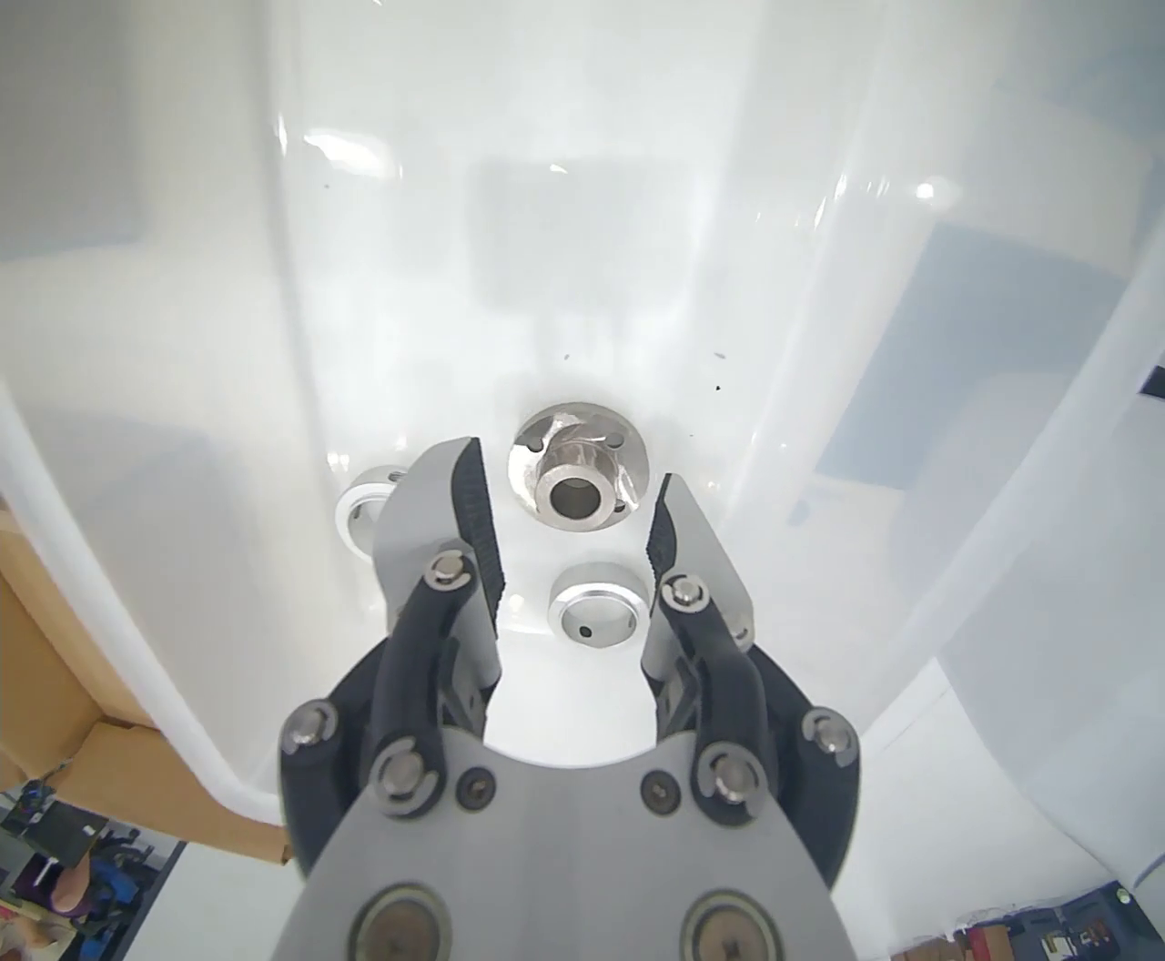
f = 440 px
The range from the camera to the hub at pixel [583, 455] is 15.5 centimetres.
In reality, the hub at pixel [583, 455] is 5.4 centimetres wide.
